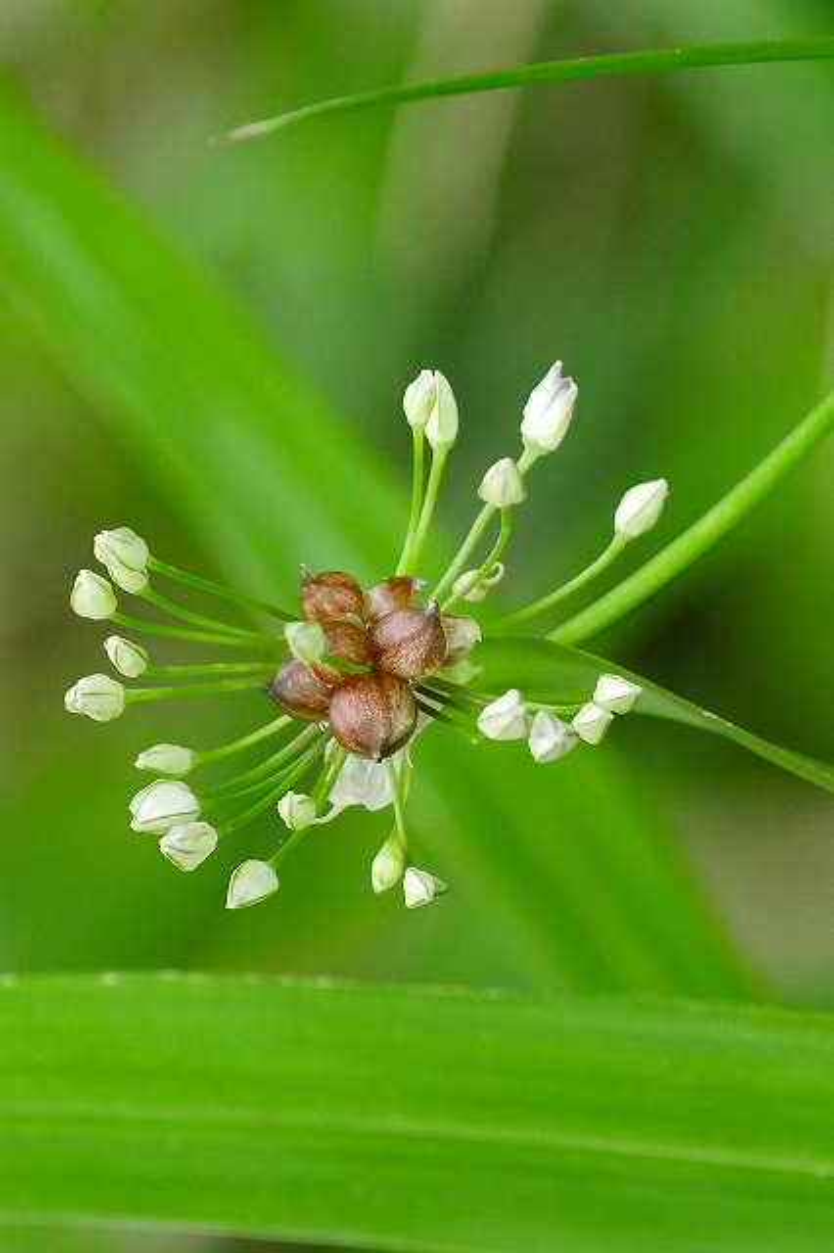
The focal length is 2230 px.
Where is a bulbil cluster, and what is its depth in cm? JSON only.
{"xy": [369, 660], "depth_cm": 12.2}
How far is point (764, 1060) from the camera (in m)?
0.122
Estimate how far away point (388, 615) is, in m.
0.123
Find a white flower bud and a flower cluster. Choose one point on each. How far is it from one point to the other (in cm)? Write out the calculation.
White flower bud: at (549, 412), depth ~ 12.8 cm
Flower cluster: at (347, 668), depth ~ 12.0 cm
Gap in the image plane ~ 1.8 cm
Depth gap = 12.8 - 12.0 = 0.8 cm
Distance = sqrt(gap in the image plane**2 + depth gap**2) = sqrt(1.8**2 + 0.8**2) = 2.0 cm
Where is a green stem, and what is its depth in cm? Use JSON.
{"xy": [218, 590], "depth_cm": 12.2}
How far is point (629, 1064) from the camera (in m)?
0.122
